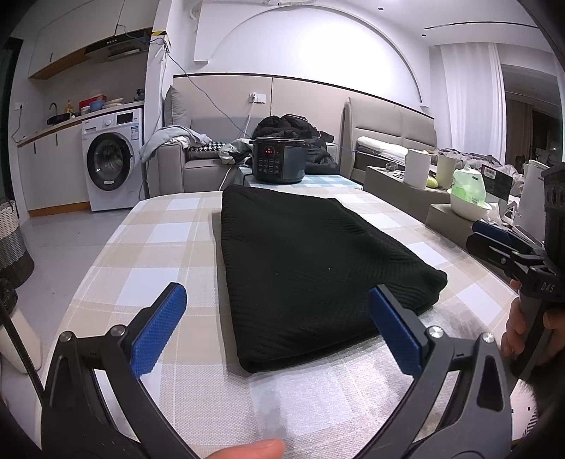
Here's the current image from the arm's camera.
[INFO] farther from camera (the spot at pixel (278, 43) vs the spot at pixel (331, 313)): The spot at pixel (278, 43)
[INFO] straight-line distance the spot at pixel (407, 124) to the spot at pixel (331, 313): 3.87m
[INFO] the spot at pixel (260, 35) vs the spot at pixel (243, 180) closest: The spot at pixel (243, 180)
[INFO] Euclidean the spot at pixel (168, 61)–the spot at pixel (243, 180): 1.51m
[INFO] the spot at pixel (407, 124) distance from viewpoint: 2.92m
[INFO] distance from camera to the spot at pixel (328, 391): 0.15m
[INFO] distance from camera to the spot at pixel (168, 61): 1.42m
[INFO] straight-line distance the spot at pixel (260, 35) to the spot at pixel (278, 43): 0.26m
